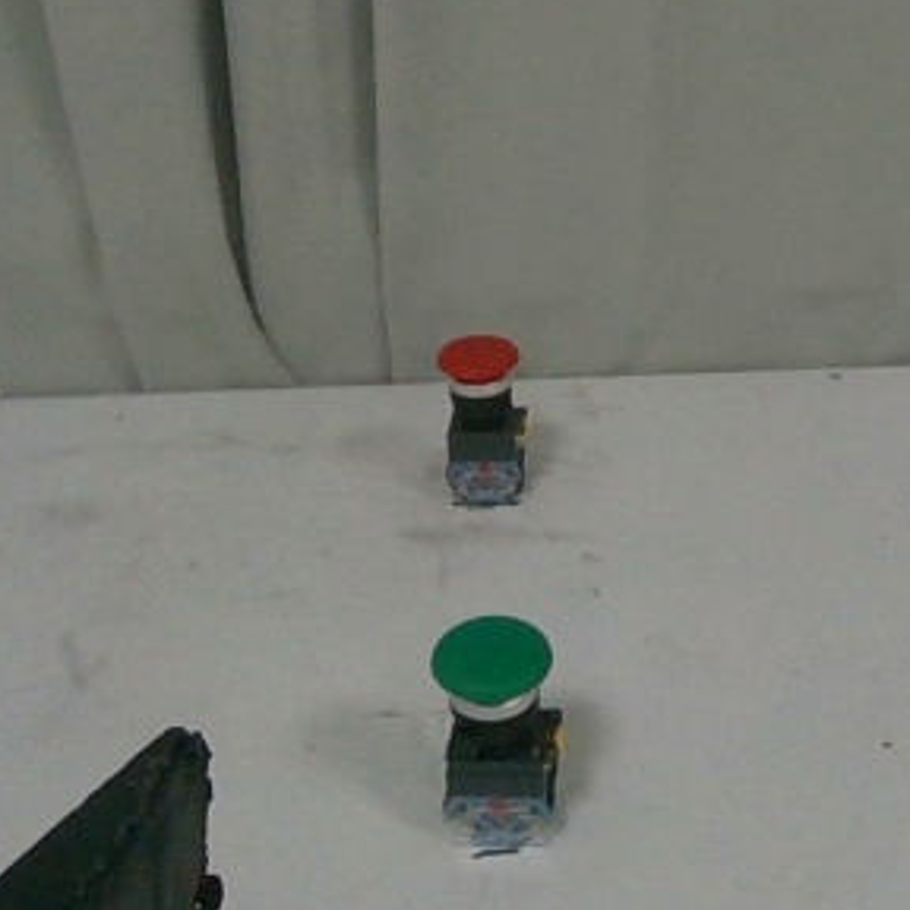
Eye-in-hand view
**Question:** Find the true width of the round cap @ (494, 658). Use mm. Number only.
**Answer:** 37

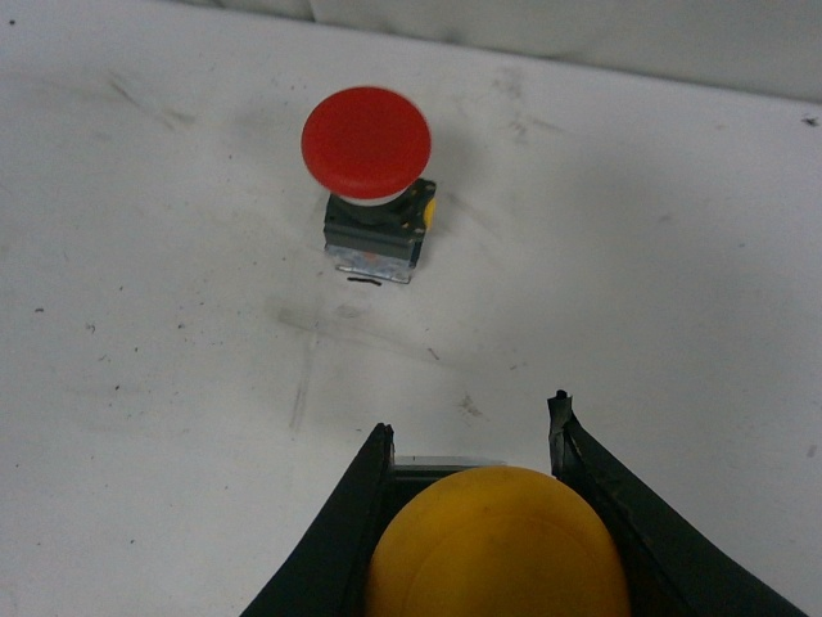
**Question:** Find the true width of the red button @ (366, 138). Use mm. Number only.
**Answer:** 38

